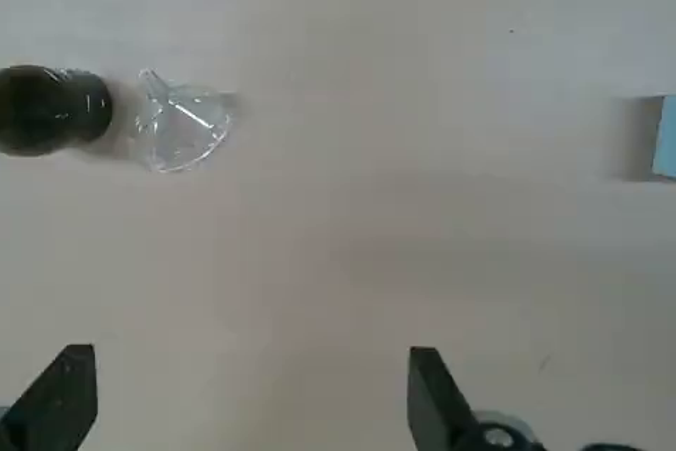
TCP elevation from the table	0.484 m
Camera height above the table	0.631 m
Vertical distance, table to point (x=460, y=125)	0.000 m
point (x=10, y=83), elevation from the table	0.167 m
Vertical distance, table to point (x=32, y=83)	0.151 m
